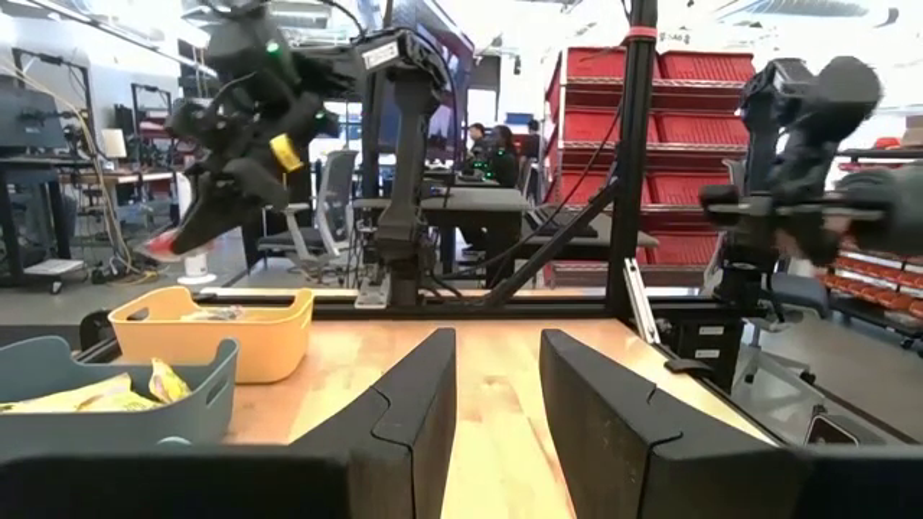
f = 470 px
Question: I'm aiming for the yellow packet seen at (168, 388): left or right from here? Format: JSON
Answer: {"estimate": "left"}

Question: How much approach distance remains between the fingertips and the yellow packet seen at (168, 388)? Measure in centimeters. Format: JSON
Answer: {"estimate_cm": 25}

